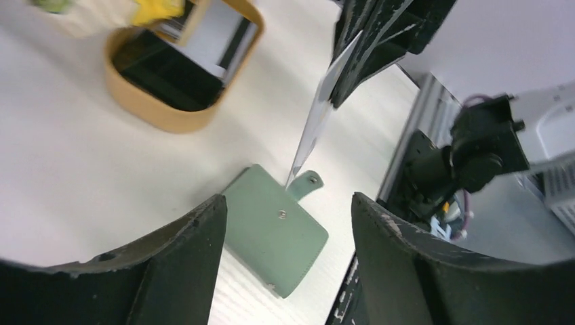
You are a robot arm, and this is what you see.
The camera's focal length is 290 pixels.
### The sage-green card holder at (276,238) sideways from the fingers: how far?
Left: 1.2 centimeters

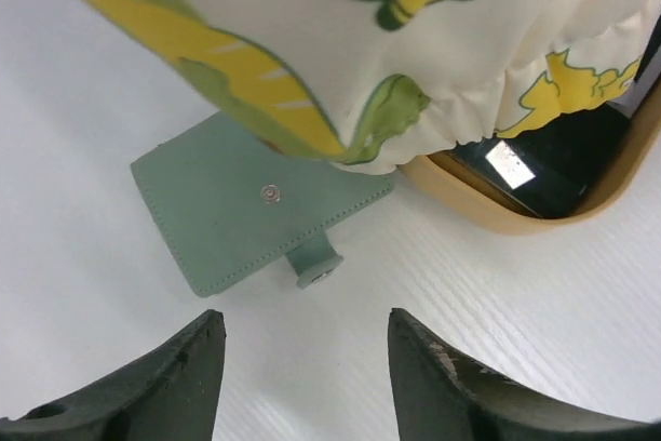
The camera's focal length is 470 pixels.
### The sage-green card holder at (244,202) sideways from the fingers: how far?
Left: 2.7 centimeters

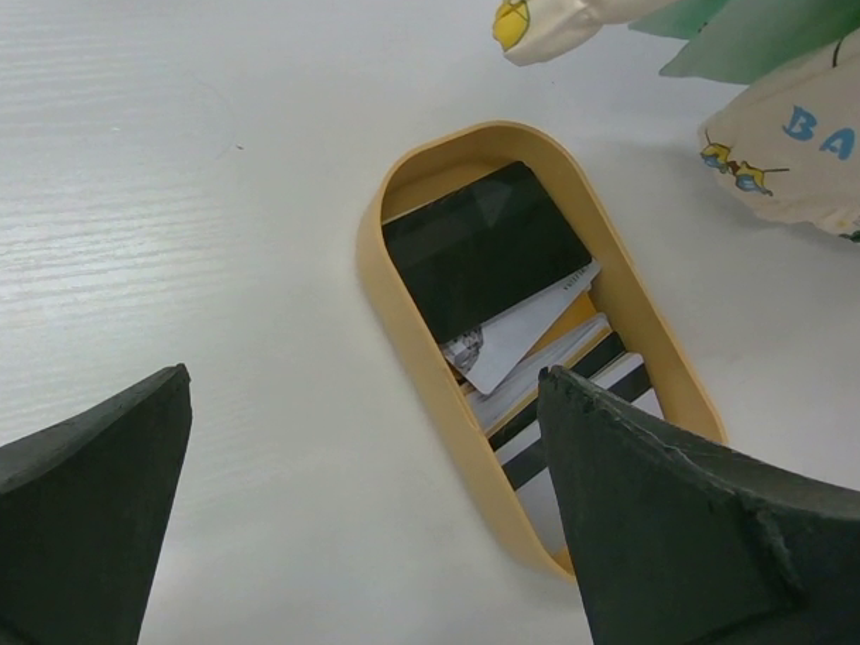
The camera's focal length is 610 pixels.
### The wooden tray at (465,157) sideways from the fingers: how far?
Right: 4.4 centimeters

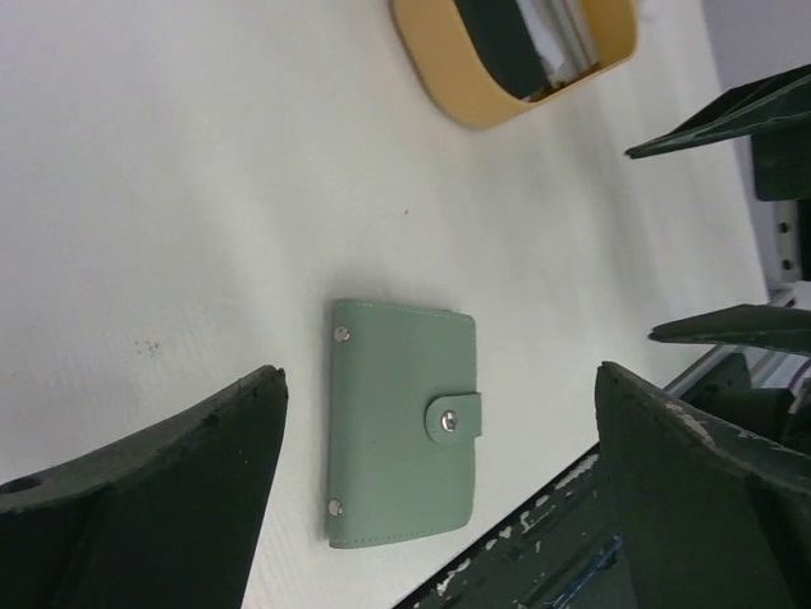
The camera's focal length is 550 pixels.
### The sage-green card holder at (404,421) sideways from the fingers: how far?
Left: 1.6 centimeters

